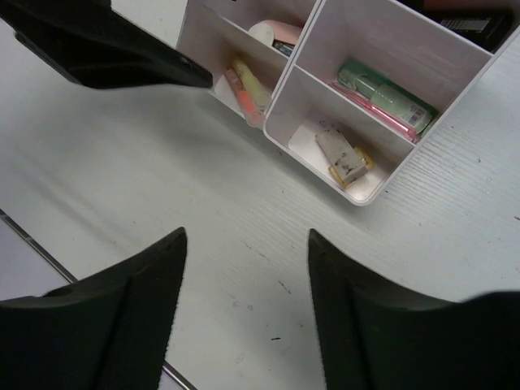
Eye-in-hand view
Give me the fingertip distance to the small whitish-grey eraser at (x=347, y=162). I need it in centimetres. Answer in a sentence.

That's about 13.5 centimetres.

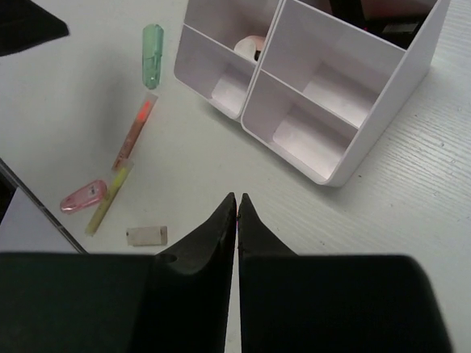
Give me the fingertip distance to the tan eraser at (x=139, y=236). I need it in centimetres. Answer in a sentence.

That's about 28.0 centimetres.

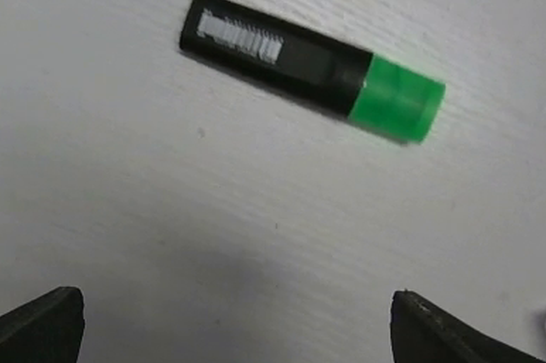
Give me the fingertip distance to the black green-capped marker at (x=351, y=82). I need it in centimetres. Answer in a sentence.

That's about 10.9 centimetres.

